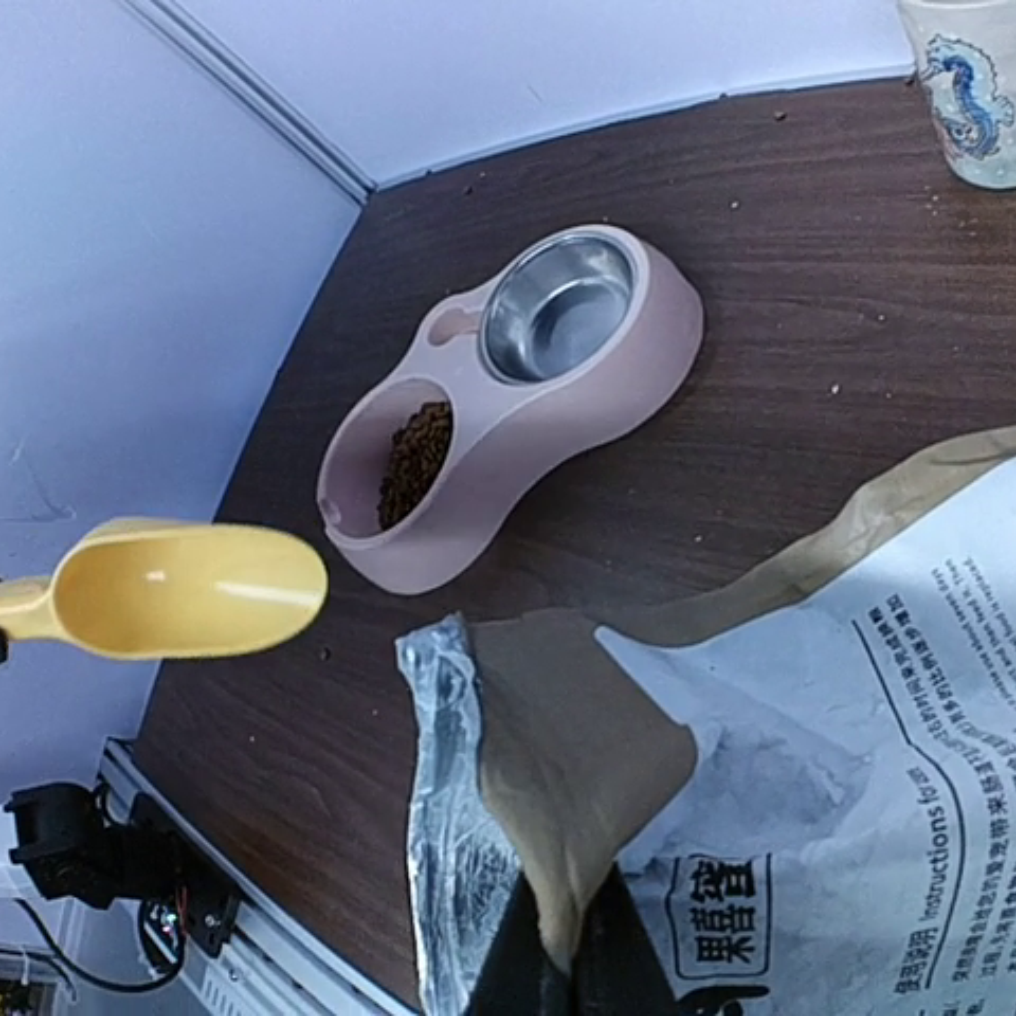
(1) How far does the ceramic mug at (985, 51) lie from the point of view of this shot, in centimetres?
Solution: About 27.1 centimetres
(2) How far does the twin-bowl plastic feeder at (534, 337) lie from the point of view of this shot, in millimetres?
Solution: About 489 millimetres
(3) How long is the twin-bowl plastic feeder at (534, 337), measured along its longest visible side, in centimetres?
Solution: About 28.6 centimetres
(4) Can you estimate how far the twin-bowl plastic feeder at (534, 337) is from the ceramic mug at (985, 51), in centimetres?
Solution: About 34.0 centimetres
